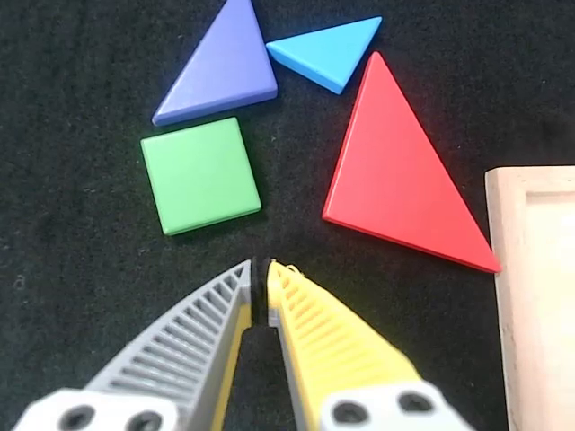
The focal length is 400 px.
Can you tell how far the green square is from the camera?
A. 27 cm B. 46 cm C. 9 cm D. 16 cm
D.
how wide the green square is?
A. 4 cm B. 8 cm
A.
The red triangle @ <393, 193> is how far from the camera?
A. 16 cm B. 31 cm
A.
